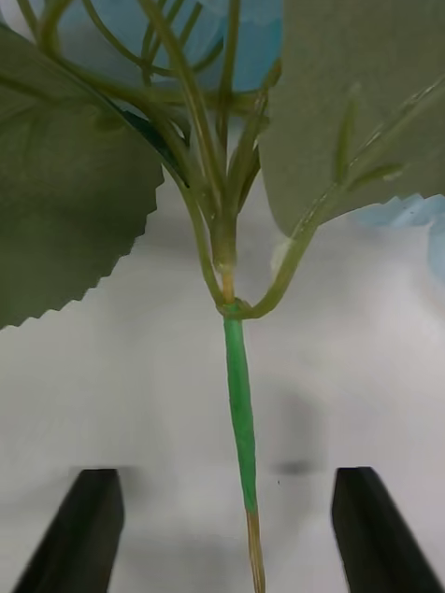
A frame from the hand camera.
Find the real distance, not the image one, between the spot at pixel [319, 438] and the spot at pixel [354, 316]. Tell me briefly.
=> approx 0.038 metres
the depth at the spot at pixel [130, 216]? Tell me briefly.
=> Roughly 0.096 metres.
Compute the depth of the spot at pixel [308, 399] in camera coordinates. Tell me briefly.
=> It's 0.108 metres away.
